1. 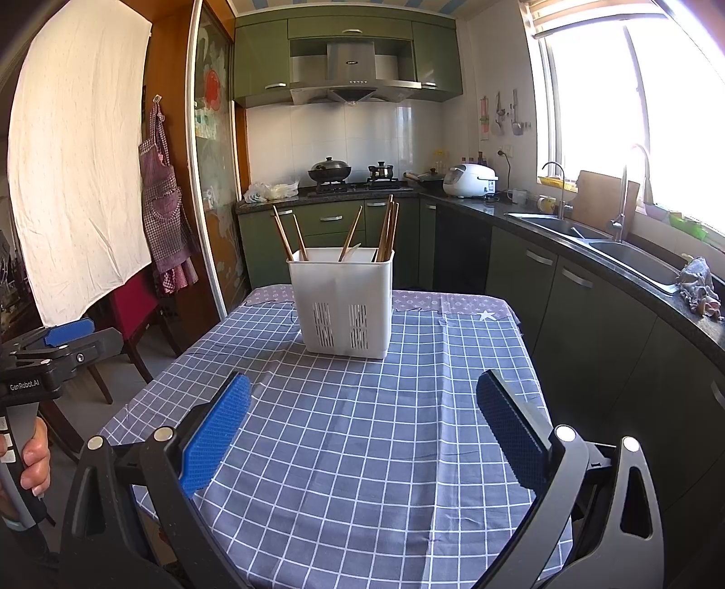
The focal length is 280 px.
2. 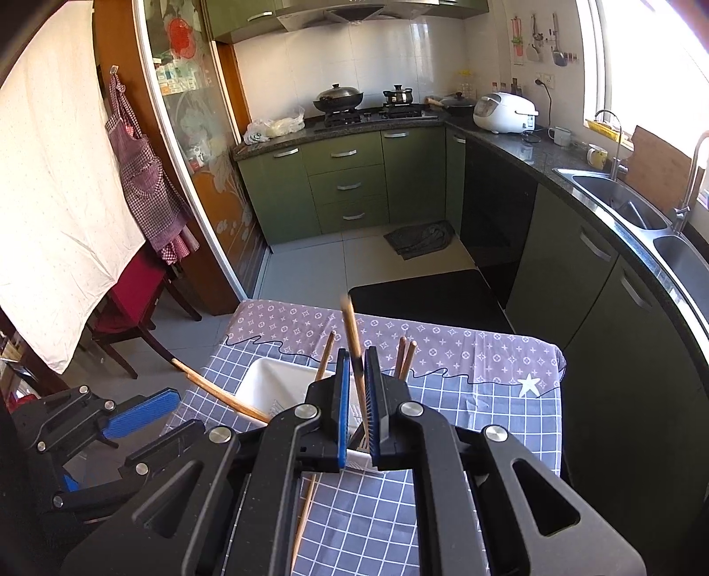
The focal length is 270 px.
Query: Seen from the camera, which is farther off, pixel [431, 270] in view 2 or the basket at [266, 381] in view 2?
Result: Pixel [431, 270] in view 2 is farther.
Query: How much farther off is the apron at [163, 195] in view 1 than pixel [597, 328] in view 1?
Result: That's about 447 mm.
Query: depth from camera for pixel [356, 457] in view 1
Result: 268 mm from the camera.
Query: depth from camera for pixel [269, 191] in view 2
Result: Its depth is about 1579 mm.
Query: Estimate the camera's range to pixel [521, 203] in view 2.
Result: It's 840 mm away.
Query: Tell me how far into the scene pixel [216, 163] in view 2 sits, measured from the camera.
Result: Pixel [216, 163] in view 2 sits about 1218 mm away.
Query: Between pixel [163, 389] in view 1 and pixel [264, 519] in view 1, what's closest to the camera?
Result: It looks like pixel [264, 519] in view 1 is nearer.
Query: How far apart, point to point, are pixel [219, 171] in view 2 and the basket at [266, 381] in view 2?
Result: Just about 1393 mm.
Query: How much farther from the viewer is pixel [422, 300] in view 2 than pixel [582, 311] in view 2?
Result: That's about 805 mm.
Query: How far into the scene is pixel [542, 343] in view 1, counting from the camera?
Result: Approximately 831 mm.
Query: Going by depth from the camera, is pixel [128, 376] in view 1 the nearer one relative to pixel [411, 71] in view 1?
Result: yes
